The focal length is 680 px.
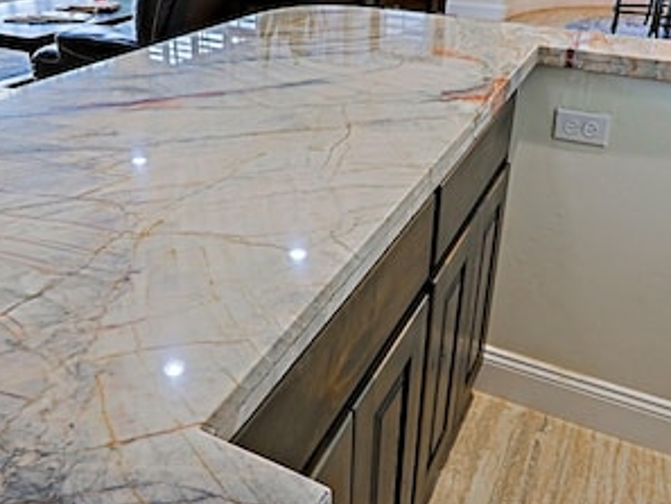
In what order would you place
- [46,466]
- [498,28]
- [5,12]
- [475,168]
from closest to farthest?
[46,466], [475,168], [498,28], [5,12]

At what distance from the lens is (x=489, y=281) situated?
166 centimetres

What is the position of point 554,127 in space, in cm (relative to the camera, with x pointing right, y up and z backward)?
(53, 30, -160)

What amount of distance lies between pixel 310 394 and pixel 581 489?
124cm

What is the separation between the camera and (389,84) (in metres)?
1.23

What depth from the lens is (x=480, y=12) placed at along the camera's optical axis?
5845mm

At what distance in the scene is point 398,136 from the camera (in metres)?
1.01

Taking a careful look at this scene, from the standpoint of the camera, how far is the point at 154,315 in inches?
25.4

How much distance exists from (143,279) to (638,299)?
1.39 m

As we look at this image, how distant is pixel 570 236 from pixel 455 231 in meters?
0.60

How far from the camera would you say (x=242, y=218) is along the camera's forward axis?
0.80 m

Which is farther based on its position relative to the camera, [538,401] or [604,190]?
[538,401]

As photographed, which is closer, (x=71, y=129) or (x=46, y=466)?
(x=46, y=466)

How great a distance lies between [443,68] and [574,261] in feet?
2.29

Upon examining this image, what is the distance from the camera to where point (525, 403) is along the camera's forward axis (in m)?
1.98

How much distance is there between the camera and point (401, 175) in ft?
2.95

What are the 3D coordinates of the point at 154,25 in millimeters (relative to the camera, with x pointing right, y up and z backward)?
(-813, 1024, -2994)

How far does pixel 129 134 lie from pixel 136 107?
0.40 ft

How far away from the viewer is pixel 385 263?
91 cm

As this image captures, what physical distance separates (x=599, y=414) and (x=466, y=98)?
112cm

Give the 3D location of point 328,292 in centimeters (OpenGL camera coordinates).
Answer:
(-1, -4, -69)

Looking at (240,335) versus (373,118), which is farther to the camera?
(373,118)

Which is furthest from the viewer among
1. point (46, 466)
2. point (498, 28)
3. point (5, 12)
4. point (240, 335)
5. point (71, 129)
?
point (5, 12)
